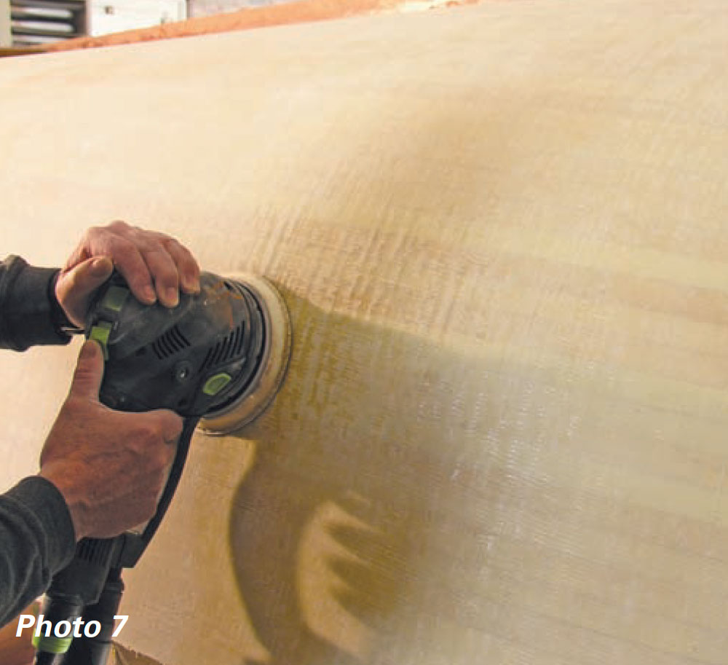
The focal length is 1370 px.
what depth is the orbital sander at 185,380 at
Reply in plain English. Approximately 113.6 cm.
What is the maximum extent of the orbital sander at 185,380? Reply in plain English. It's 35.6 cm long.
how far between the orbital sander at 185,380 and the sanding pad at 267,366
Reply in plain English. Roughly 8.4 cm in a straight line.
